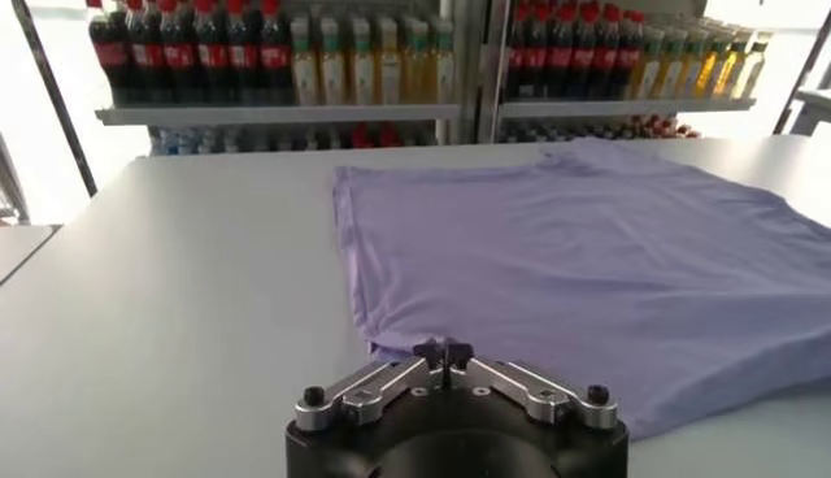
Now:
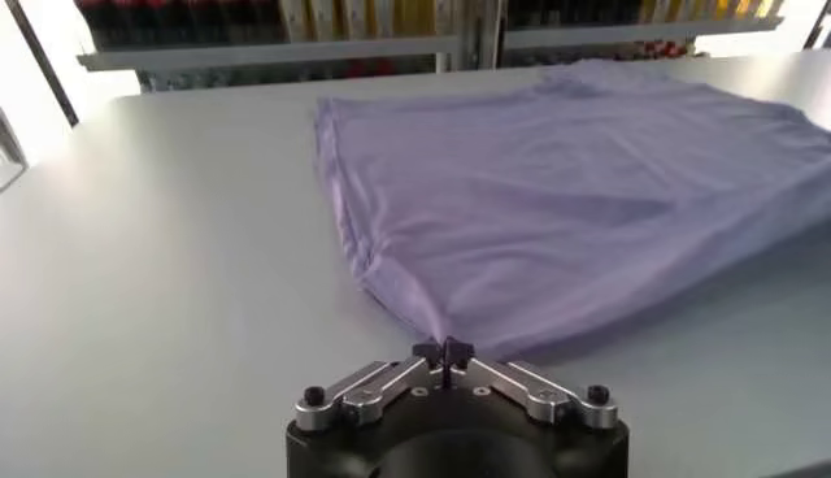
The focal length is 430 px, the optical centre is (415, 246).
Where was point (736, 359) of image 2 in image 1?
[744, 450]
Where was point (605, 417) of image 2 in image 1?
on the gripper
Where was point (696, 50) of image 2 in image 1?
[678, 122]
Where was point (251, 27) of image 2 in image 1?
[264, 90]
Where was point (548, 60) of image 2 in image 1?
[542, 128]
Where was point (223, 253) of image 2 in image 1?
[246, 326]
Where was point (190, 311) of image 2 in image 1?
[214, 386]
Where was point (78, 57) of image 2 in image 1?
[96, 112]
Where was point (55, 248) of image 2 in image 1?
[79, 315]
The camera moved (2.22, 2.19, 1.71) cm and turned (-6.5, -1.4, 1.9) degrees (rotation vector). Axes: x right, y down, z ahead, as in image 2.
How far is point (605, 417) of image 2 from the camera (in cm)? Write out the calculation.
Same point in image 1: it moves with the camera, so can't triangulate
Depth by eye ≈ 15.5 cm
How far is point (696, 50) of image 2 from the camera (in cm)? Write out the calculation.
Same point in image 1: (678, 122)
Lens distortion: small
Corrected for the turn = (678, 122) rotated by (6.5, 1.4, -1.9) degrees = (699, 55)
Disparity in y = 55 − 50 = 5 px, too small to triangulate
Depth by eye ≈ 145.0 cm
